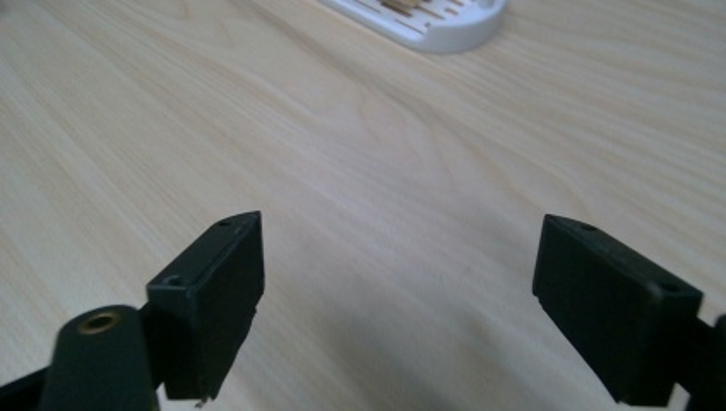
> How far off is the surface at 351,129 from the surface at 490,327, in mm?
about 100 mm
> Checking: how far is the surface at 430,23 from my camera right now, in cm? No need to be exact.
about 20 cm
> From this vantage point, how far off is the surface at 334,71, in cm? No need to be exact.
about 19 cm
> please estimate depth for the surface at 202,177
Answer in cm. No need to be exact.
about 16 cm
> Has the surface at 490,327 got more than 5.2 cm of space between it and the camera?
yep
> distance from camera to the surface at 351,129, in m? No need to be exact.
about 0.17 m
